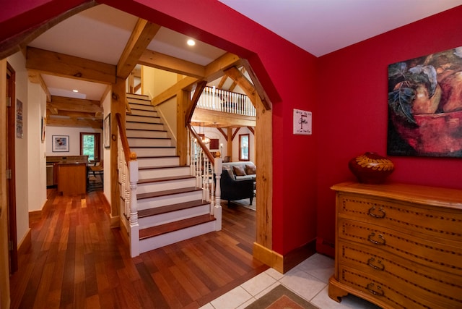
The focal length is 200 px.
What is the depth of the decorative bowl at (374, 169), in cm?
167.9
